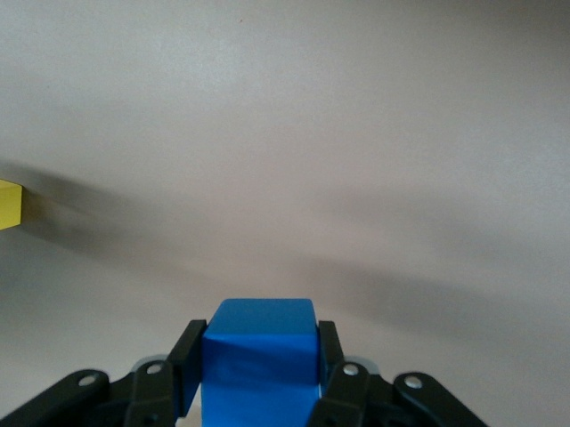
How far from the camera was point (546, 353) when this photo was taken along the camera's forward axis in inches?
14.29

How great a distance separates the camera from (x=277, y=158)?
13.78 inches

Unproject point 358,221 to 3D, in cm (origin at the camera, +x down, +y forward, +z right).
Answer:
(0.6, 35.4, 7.3)

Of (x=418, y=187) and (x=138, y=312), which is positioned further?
(x=138, y=312)

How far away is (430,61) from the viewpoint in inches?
12.23

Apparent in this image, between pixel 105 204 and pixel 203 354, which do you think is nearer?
pixel 203 354

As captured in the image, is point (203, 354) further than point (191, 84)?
No

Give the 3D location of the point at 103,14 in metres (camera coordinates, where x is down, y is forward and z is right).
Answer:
(-0.199, 0.338, -0.182)

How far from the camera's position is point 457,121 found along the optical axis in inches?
12.59

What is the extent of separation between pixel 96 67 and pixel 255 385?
1.179 ft

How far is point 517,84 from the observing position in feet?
1.004

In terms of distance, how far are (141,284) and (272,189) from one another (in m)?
0.199

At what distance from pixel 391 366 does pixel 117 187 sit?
37.0 centimetres

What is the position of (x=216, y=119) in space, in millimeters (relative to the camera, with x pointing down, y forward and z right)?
(-97, 349, -71)

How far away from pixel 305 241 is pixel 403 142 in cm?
14.0

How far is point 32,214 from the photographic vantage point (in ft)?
1.326

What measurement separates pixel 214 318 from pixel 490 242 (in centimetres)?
30.4

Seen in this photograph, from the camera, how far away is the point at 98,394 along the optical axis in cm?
10.4

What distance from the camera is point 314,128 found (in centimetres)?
33.8

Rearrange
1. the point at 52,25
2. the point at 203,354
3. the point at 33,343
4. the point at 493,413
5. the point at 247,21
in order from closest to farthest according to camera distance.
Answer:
1. the point at 203,354
2. the point at 247,21
3. the point at 52,25
4. the point at 493,413
5. the point at 33,343

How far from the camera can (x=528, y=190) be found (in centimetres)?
32.6

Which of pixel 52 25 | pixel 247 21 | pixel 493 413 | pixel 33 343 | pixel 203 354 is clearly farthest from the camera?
pixel 33 343

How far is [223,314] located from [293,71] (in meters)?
0.254
